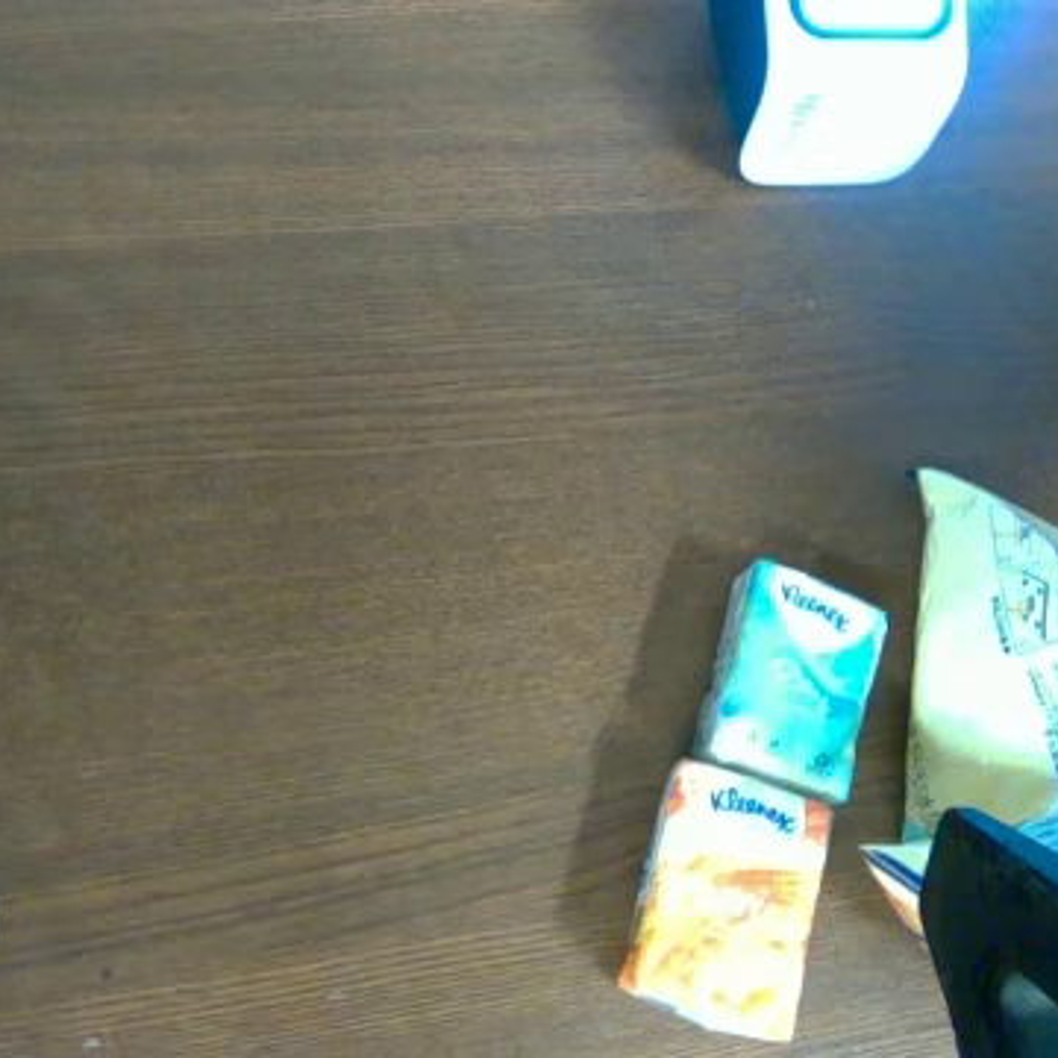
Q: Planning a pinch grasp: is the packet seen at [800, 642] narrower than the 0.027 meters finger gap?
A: No.
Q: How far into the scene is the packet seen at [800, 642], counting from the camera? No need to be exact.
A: Roughly 0.34 meters.
